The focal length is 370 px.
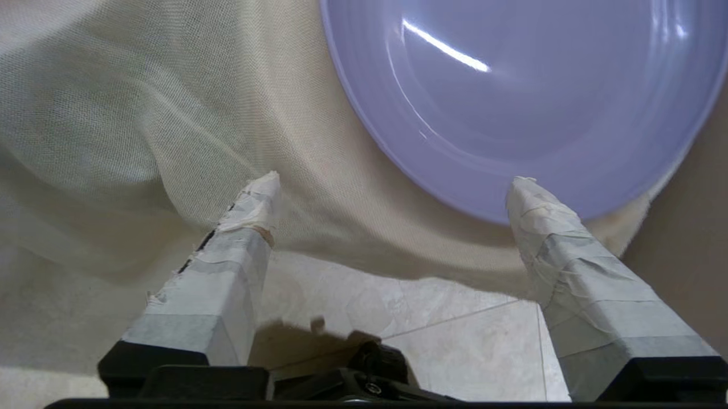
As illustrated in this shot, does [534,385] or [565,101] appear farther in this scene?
[534,385]

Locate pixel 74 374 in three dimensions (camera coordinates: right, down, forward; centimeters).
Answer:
(-44.8, 26.3, 56.9)

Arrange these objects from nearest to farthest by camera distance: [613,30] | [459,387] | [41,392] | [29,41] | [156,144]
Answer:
[29,41] → [156,144] → [613,30] → [41,392] → [459,387]

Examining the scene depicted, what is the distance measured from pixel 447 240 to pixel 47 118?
168mm

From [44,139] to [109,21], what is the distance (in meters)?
0.05

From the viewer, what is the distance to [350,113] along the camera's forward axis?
15.5 centimetres

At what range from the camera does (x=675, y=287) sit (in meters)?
0.20

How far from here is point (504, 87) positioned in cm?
17.2

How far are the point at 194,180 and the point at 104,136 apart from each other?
37 millimetres

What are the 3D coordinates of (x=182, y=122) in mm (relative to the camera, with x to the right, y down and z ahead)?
(-74, -33, 151)

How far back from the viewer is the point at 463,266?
0.18 metres

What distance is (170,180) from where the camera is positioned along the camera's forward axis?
0.525 ft

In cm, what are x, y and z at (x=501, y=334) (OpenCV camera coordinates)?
(28.2, 26.5, 75.2)

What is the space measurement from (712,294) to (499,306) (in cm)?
59.2

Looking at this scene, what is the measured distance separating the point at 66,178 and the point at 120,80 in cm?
4.7

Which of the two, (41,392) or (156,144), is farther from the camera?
(41,392)

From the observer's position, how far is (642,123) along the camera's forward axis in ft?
0.59

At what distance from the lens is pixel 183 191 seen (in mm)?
163

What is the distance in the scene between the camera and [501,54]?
17.0 centimetres

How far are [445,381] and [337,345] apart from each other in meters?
0.24

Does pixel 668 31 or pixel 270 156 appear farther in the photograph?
pixel 668 31

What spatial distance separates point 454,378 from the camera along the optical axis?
0.73 m

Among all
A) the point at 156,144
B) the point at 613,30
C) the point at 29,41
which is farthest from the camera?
the point at 613,30
